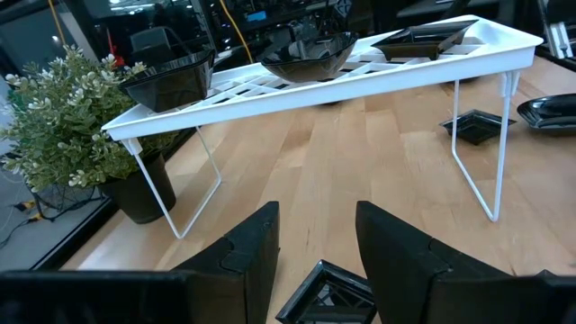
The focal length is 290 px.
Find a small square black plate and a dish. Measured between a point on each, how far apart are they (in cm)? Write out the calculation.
Small square black plate: pixel (479, 125), depth: about 36.3 cm
Dish: pixel (319, 62), depth: about 22.1 cm
Offset across the image: about 21.7 cm
Depth offset = 36.3 - 22.1 = 14.2 cm
Distance = sqrt(offset across the image^2 + depth offset^2) = sqrt(21.7^2 + 14.2^2) = 25.9 cm
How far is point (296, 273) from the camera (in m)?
0.264
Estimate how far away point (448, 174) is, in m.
0.330
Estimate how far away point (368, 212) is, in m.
0.094
